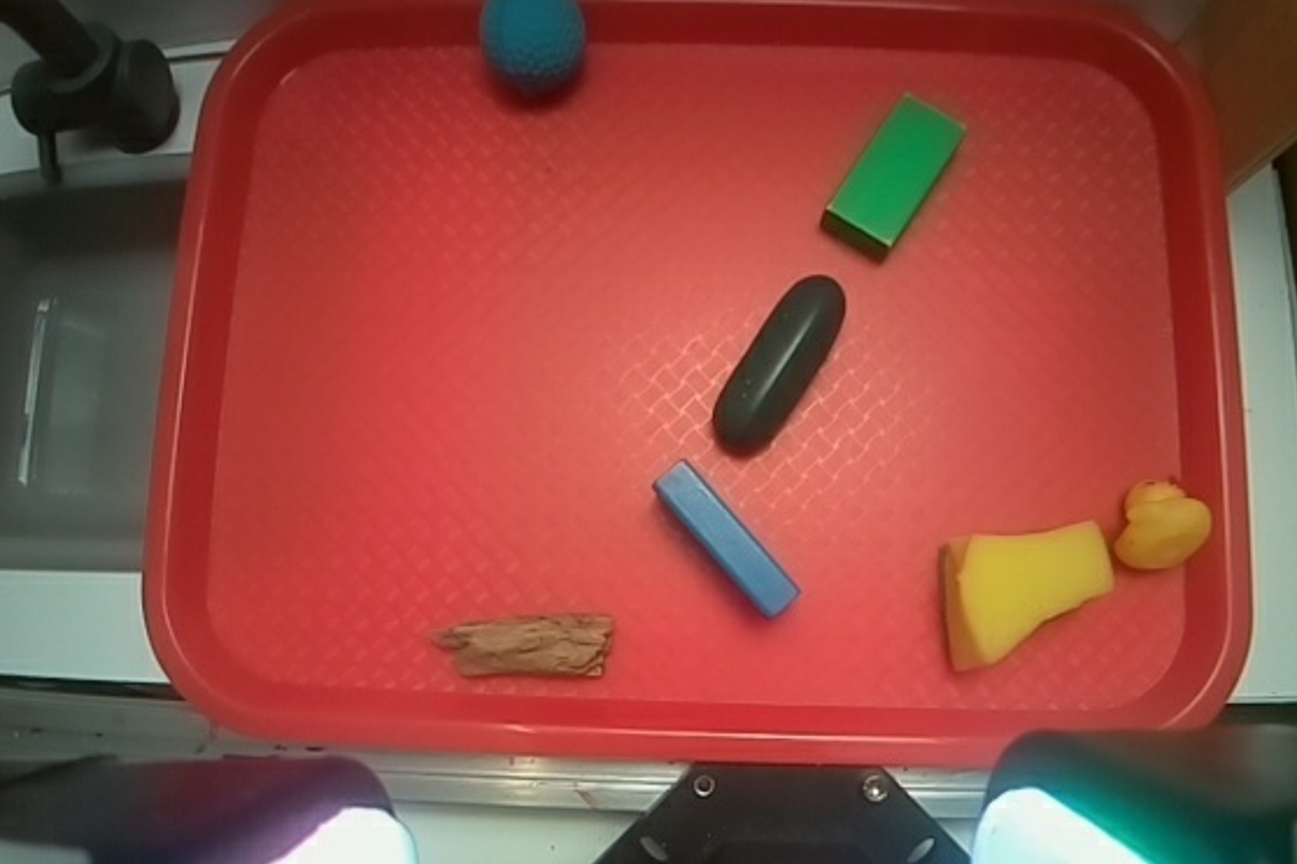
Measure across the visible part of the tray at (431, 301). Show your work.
True size ≈ 42.2 cm
Opposite edges: (165, 361), (1236, 385)
Size in the image = √((1236 - 165)² + (385 - 361)²) = 1071 px
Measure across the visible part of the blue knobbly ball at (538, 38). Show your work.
True size ≈ 4.1 cm
Opposite edges: (483, 38), (585, 38)
Size in the image = 585 - 483 = 102 px
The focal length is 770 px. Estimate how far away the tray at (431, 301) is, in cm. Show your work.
Distance from the camera = focal length × true size / size in the image = 770 × 42.2 / 1071 = 30.3 cm
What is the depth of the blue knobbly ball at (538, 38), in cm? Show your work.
Distance from the camera = focal length × true size / size in the image = 770 × 4.1 / 102 = 31.0 cm
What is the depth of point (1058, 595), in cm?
27.7
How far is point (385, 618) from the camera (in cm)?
29.9
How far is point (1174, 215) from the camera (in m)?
0.304
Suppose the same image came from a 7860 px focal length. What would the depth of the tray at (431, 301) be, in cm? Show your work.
Distance from the camera = focal length × true size / size in the image = 7860 × 42.2 / 1071 = 309.7 cm
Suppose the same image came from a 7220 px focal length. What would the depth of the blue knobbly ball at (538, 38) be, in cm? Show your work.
Distance from the camera = focal length × true size / size in the image = 7220 × 4.1 / 102 = 290.2 cm
